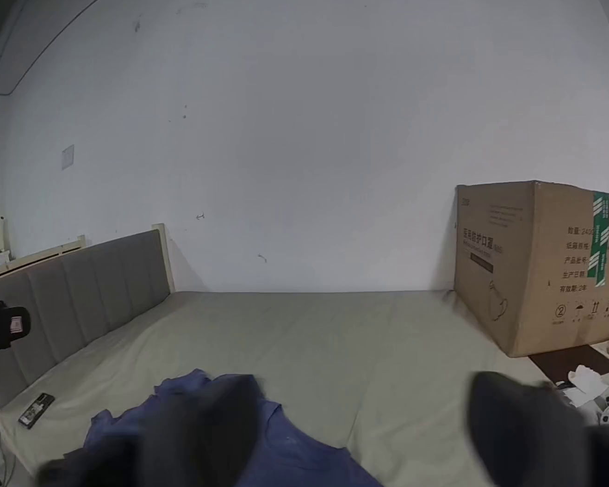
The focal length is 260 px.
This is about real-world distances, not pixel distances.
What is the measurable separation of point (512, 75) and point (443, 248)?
973mm

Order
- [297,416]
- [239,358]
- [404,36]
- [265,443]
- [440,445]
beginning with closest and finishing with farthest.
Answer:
[440,445] < [265,443] < [297,416] < [239,358] < [404,36]

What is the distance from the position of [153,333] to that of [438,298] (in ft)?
3.872

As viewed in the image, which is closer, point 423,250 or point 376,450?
point 376,450

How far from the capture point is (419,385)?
0.512 m

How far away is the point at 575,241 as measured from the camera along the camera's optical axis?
42.7 centimetres

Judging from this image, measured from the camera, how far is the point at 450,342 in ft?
2.193

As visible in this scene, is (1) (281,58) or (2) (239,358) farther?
(1) (281,58)

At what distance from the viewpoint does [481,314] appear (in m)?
0.757

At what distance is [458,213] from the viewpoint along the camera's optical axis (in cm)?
103.0

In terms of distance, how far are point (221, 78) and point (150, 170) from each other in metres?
0.630

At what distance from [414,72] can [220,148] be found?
0.978m

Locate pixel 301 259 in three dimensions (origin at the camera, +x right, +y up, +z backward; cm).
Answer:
(-1.7, -7.3, -124.5)

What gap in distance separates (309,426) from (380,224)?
2.947ft

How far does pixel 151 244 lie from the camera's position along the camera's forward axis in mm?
1268

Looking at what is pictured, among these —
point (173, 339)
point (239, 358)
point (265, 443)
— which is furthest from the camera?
point (173, 339)

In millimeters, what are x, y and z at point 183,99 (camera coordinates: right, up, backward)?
(-696, 781, -1240)

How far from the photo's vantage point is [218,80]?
1182mm

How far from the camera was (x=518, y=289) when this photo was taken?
0.526 meters

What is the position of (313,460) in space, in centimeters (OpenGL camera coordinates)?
(-0.4, -37.0, -35.3)

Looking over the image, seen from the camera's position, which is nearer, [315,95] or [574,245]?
[574,245]

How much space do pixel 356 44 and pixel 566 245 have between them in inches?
46.85

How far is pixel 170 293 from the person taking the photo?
139.9 centimetres
